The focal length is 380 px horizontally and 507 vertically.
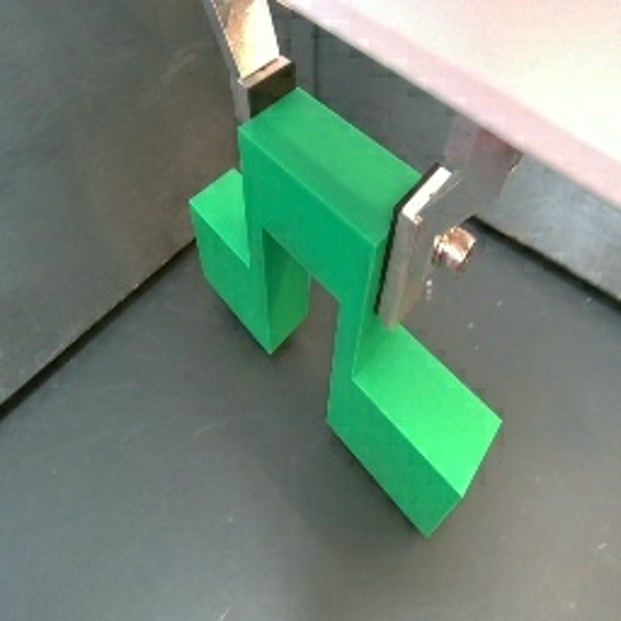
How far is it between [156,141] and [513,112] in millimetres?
232

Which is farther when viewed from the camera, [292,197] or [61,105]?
[61,105]

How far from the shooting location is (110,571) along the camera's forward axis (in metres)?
0.166

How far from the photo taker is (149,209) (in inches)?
9.52

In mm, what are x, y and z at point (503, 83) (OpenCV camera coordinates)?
(33, -28, 62)

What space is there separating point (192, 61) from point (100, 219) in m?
0.105

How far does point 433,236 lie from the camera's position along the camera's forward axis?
11.2 centimetres

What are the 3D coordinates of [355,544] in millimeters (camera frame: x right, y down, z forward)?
(24, 79, 171)

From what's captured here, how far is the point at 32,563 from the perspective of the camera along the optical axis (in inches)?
6.61

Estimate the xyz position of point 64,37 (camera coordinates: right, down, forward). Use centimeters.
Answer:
(-13.8, -12.0, 21.8)

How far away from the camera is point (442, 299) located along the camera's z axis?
240mm

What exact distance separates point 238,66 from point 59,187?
0.136 m

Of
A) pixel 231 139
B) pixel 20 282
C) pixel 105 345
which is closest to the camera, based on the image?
pixel 20 282

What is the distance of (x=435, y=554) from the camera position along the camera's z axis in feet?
0.553

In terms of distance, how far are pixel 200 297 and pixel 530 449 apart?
0.649 feet

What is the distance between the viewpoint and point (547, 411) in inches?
7.94

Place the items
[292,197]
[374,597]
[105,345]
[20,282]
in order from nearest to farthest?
[292,197], [374,597], [20,282], [105,345]

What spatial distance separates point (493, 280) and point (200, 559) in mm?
213

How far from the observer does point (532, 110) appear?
0.200 ft

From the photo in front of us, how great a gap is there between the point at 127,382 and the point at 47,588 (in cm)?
7.9

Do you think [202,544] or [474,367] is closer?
[202,544]

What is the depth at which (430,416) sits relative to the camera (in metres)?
0.156

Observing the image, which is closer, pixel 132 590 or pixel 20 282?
pixel 132 590
